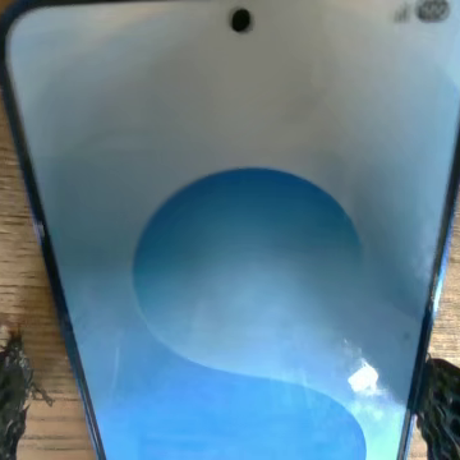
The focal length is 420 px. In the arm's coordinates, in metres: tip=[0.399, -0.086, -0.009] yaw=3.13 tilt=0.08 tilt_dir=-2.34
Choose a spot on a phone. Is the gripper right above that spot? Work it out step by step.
Phone: at (242, 129)
Going straight down, the gripper lands at: (225, 377)
Gap right in the picture ~ 0.002 m
Gap up in the picture ~ 0.056 m
Picture right, in the arm's axes = (cos(yaw), sin(yaw)) = (cos(3.13), sin(3.13)) = (-1.000, 0.012)
Picture up, in the arm's axes = (-sin(yaw), cos(yaw)) = (-0.012, -1.000)
Move = gap right * picture right + gap up * picture up = 0.002 * (-1.000, 0.012) + 0.056 * (-0.012, -1.000) = (-0.003, -0.056) m
Goal = tip + move = (0.399, -0.086) + (-0.003, -0.056) = (0.396, -0.142) m
Distance to move = sqrt((-0.003)**2 + (-0.056)**2) = 0.056 m
Lined up (within 0.02 m)? 0.056 >= 0.02, so no
